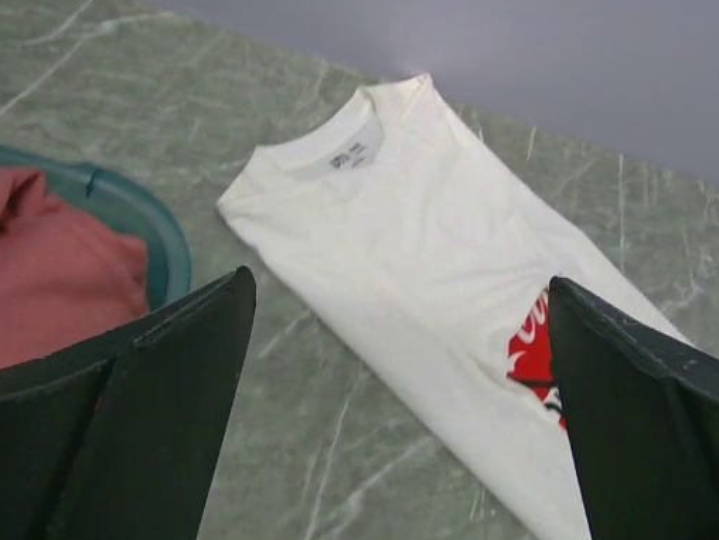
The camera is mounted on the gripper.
Q: If the image is split into two equal columns numbered 0 and 1 from the left, which holds the teal basket at <94, 189>, column 0 or column 1?
A: column 0
Q: Suppose the teal basket at <94, 189> moved straight down the image without any sideways drift. Would it end up in the right half of the frame?
A: no
